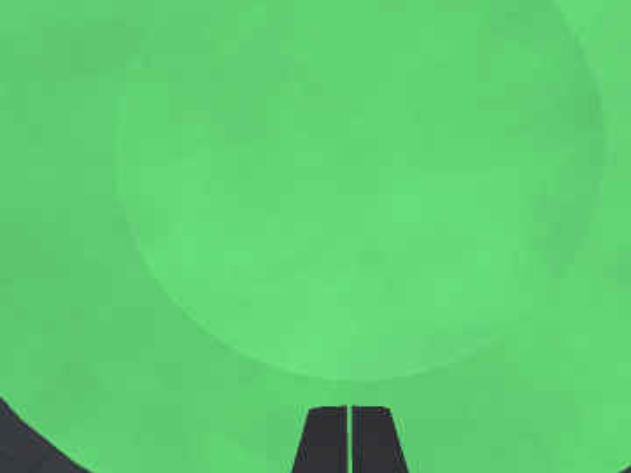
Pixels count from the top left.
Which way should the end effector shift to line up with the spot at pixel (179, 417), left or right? left
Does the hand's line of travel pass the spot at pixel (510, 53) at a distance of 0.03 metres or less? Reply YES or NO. NO
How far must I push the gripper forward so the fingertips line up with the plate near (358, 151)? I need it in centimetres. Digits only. 7.1
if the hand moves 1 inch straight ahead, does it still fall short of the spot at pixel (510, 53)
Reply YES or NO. YES
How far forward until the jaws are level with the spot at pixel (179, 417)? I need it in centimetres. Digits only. 6.2
